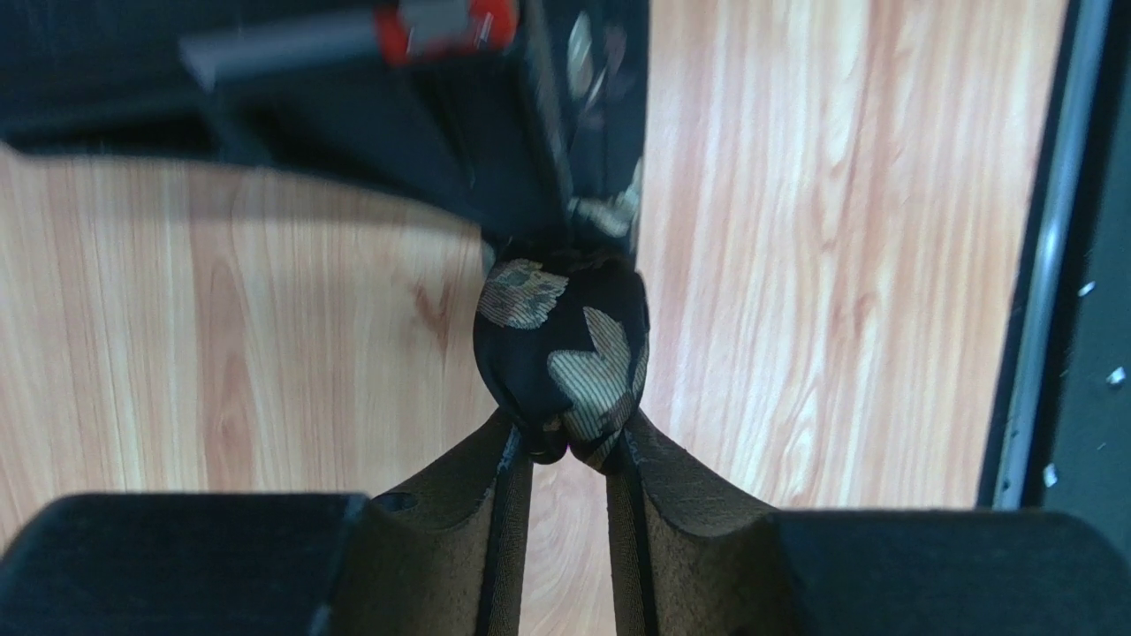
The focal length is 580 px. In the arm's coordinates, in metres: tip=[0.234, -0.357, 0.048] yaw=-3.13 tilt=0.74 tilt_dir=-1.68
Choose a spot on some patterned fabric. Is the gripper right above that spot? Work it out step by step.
Patterned fabric: at (563, 303)
Spot straight below the gripper: (570, 396)
Gap right in the image ≈ -0.005 m
Gap up in the image ≈ 0.027 m
Image right, in the arm's axes = (cos(yaw), sin(yaw)) = (cos(-3.13), sin(-3.13)) = (-1.000, -0.012)
Image up, in the arm's axes = (-sin(yaw), cos(yaw)) = (0.012, -1.000)
Move = gap right × image right + gap up × image up = -0.005 × (-1.000, -0.012) + 0.027 × (0.012, -1.000) = (0.005, -0.027) m
New position = tip + move = (0.234, -0.357) + (0.005, -0.027) = (0.239, -0.384) m
Distance to move = √(0.005² + (-0.027)²) = 0.027 m
Lined up (within 0.02 m)? 0.027 ≥ 0.02, so no
